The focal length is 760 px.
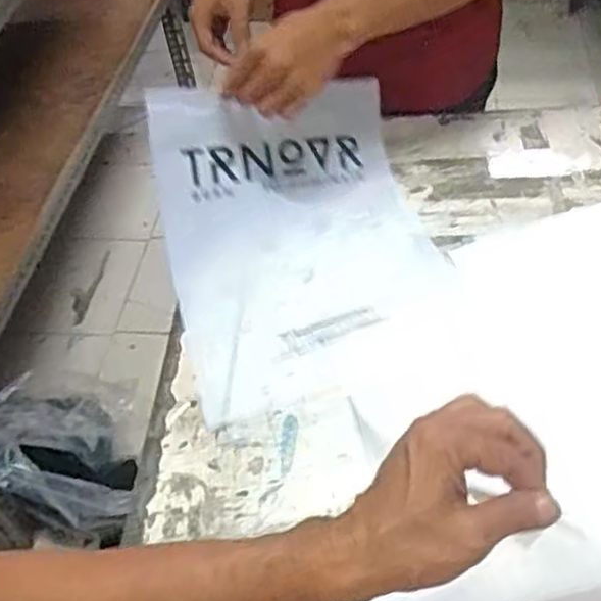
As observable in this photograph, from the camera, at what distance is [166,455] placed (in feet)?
2.08

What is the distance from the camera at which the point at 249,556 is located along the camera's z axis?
40.5cm

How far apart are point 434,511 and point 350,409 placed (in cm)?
24.6

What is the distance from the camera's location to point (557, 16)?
2.26 m

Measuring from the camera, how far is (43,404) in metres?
1.43

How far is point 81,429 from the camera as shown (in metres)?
1.45

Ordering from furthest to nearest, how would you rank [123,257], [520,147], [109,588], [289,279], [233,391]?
1. [123,257]
2. [520,147]
3. [289,279]
4. [233,391]
5. [109,588]

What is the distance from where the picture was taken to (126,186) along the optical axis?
1954 millimetres

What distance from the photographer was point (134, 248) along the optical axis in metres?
1.91

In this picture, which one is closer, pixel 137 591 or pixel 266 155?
pixel 137 591

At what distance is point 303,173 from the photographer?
79.4 centimetres

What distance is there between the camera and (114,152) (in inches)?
81.04

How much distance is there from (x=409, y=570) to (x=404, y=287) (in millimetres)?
346

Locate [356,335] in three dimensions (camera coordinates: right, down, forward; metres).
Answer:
(0.051, 0.030, 0.684)

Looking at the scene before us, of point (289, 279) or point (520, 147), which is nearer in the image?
point (289, 279)

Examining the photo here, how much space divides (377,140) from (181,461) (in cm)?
40.2

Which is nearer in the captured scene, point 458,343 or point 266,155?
point 458,343

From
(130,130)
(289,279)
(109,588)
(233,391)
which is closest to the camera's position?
(109,588)

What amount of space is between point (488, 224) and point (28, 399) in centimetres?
99.8

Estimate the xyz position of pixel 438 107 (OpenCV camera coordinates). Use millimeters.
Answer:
(161, -226, 865)

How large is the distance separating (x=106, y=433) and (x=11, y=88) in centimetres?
81.4

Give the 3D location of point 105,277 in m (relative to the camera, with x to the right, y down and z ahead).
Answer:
(-0.455, -0.058, 1.829)

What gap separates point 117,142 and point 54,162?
22.08 inches
